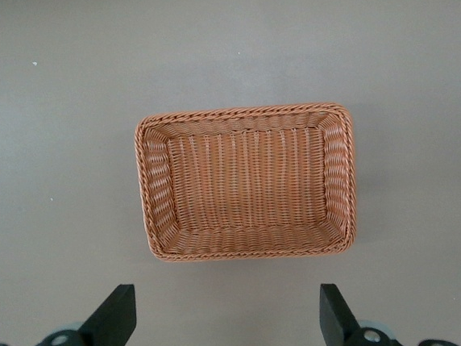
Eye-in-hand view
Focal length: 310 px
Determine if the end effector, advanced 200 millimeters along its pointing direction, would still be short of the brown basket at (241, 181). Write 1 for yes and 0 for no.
1
